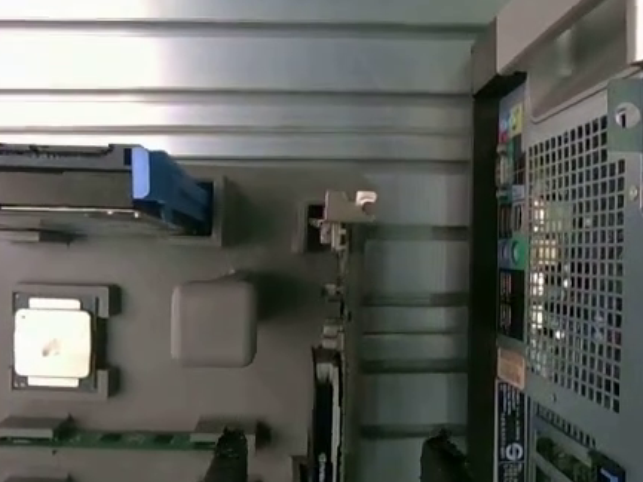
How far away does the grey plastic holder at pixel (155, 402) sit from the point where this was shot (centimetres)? Approx. 33.6 cm.
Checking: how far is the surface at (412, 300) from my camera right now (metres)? Approx. 0.351 m.
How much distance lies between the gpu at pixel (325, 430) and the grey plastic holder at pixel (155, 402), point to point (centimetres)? Approx. 12.3 cm.
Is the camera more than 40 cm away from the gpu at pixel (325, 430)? No.
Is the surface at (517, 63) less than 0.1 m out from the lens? No.
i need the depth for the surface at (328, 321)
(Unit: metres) Approx. 0.273 m.
